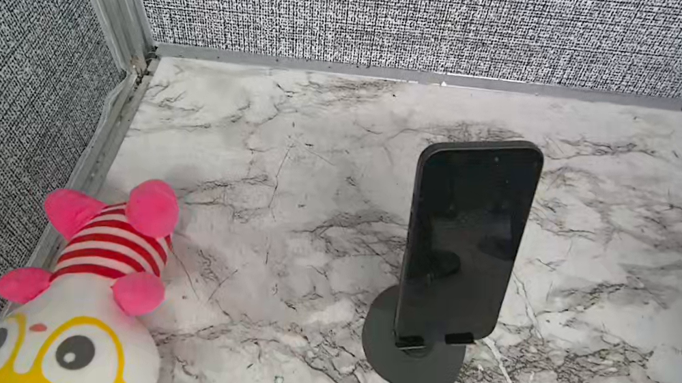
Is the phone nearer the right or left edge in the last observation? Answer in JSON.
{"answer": "right"}
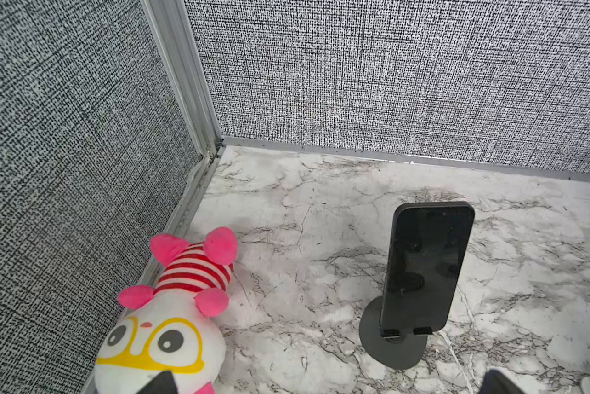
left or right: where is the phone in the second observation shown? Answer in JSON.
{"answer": "right"}
